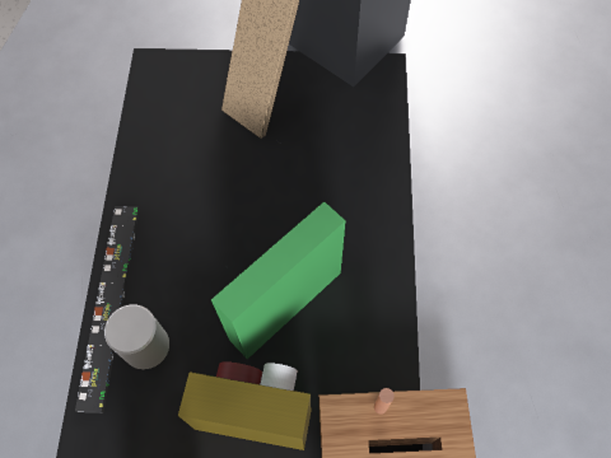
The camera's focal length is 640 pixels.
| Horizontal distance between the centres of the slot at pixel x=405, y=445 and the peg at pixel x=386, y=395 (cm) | 2.9 cm |
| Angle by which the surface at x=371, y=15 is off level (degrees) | 90 deg |
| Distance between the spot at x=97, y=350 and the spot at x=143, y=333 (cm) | 6.3 cm |
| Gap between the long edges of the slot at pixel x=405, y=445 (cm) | 0.9 cm |
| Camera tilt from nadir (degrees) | 25 deg |
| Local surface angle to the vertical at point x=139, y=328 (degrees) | 90 deg |
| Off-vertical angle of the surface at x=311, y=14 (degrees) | 0 deg |
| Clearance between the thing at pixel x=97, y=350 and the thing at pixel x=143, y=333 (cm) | 0.6 cm |
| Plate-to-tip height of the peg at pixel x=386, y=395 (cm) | 4.3 cm |
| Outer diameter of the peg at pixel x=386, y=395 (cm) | 0.9 cm |
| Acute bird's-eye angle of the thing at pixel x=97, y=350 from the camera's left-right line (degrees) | 87 deg |
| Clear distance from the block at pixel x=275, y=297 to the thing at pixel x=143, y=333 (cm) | 4.7 cm |
